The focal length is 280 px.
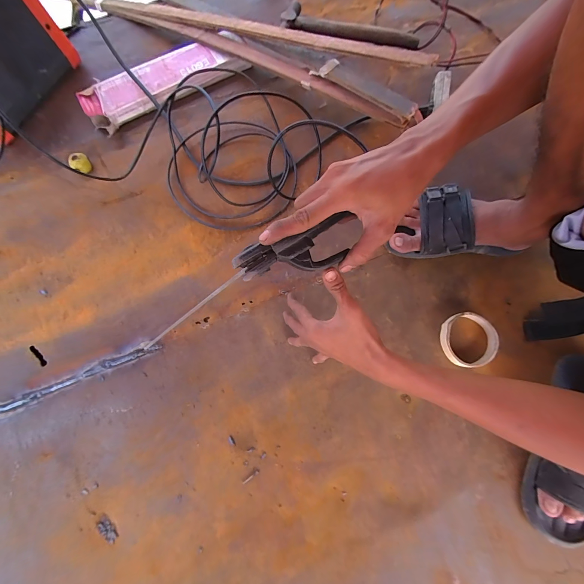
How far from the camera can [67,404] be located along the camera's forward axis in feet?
1.423

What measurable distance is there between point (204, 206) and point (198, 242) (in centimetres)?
7.1

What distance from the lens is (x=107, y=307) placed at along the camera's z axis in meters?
0.475

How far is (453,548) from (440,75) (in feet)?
2.562

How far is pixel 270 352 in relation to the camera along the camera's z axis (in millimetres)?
461

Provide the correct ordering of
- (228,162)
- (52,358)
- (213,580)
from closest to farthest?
(213,580), (52,358), (228,162)

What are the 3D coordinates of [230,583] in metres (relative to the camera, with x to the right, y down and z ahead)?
(-0.085, 0.405, 0.387)

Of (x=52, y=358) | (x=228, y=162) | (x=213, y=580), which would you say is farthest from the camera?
(x=228, y=162)

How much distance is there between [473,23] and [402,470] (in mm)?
908

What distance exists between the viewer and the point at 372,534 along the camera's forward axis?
1.314ft

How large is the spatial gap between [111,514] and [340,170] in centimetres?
56.1

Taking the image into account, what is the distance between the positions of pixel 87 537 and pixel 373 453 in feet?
1.425

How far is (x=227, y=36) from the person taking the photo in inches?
21.60

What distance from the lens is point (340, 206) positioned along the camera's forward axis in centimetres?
26.0

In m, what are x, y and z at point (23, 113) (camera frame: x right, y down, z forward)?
(-0.526, -0.350, 0.546)

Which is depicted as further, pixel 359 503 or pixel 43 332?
pixel 43 332

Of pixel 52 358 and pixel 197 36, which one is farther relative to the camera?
pixel 197 36

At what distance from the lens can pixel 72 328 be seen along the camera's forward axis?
1.523 ft

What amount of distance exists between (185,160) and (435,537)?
739mm

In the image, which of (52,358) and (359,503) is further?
(52,358)

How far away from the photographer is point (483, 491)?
0.416 metres

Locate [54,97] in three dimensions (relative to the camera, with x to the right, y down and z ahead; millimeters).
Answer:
(-480, -392, 561)

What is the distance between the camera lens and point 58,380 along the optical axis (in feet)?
1.449
